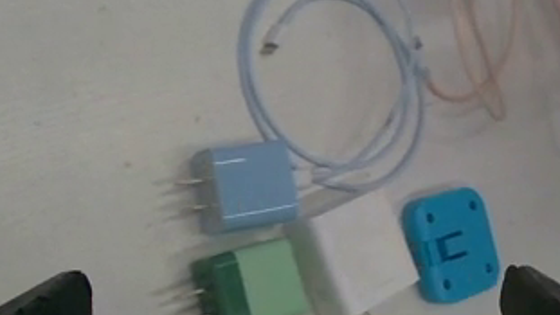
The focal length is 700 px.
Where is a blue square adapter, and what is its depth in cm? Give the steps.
Pixel: (445, 225)
Edge pixels: (438, 195), (465, 298)
Size in the image = sqrt((465 - 438)^2 + (298 - 195)^2) = 106 px
True size: about 6.3 cm
Distance from the camera = focal length * true size / size in the image = 700 * 6.3 / 106 = 41.6 cm
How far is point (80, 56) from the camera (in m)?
0.333
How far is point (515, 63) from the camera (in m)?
0.500
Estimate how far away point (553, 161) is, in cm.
50.4
